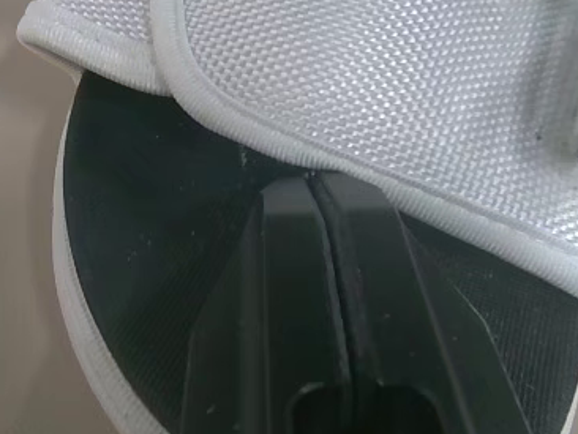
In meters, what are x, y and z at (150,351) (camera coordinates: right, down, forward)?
(-0.020, 0.020, 0.092)

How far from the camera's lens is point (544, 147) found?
10.6cm

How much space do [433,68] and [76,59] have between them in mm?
63

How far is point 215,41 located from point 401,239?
0.046m

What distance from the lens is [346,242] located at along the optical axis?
0.069 meters

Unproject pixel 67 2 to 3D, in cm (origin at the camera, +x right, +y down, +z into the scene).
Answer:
(-4.0, -3.9, 10.7)

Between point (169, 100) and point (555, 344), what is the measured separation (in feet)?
0.249

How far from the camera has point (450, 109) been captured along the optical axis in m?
0.100

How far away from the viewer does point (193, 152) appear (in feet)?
0.340

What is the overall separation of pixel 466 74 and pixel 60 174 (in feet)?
0.235

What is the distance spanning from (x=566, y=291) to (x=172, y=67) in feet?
0.241

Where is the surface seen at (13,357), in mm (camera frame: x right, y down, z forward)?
(-44, 22, 98)

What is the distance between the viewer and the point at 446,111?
0.099 m

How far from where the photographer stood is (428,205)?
0.098m

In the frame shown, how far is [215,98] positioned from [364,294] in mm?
46

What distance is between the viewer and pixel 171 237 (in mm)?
99

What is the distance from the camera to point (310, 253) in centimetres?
6.6

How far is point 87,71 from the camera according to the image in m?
0.113
